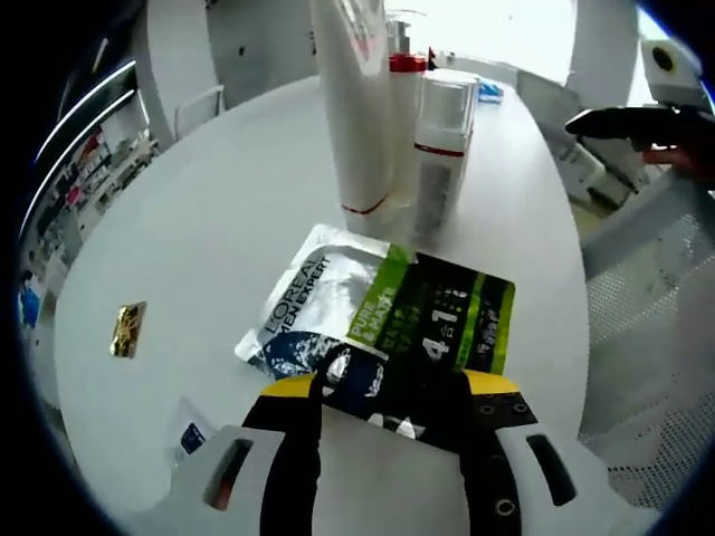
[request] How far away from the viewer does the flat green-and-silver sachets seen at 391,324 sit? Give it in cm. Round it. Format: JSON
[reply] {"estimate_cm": 14}
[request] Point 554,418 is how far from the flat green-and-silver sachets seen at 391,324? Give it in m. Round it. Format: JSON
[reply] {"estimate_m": 0.13}
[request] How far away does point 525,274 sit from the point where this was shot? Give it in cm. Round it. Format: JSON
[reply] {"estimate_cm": 16}
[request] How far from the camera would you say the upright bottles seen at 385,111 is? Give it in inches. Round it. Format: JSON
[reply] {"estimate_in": 4}
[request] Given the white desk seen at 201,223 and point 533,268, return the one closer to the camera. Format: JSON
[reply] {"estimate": "point 533,268"}
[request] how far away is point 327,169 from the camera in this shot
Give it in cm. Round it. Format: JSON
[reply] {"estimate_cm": 25}
